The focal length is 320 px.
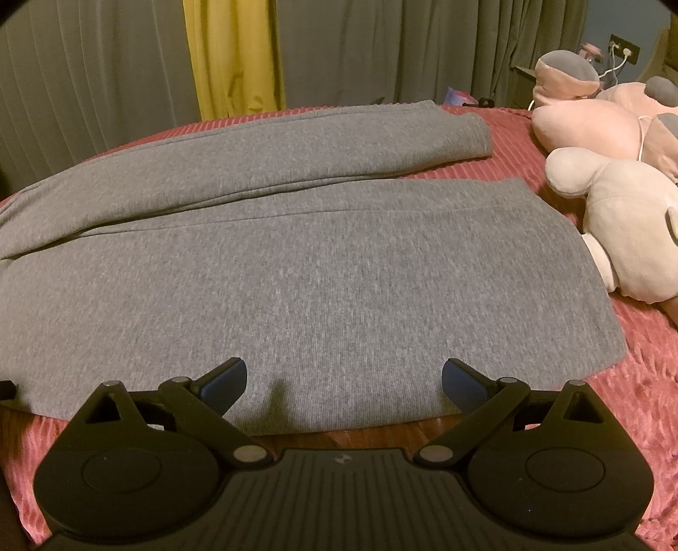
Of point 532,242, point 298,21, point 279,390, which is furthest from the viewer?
point 298,21

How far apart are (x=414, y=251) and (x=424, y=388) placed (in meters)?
0.123

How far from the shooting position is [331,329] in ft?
0.738

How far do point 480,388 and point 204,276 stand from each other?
0.765ft

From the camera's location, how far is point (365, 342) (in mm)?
219

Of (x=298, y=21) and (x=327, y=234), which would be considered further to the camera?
(x=298, y=21)

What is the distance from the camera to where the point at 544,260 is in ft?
0.863

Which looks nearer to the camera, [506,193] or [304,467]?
[304,467]

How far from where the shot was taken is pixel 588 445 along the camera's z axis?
0.049m

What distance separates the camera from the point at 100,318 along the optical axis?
0.221 m

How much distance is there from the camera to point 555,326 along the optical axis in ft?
0.737

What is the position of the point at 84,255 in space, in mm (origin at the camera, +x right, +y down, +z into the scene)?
(-294, -39, 267)

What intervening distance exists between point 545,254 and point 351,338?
210 millimetres

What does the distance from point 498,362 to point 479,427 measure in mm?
167

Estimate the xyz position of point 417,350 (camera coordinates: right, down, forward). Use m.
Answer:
(0.051, 0.042, 0.217)

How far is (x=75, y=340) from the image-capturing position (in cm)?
20.4

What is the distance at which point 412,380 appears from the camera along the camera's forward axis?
20.4 cm
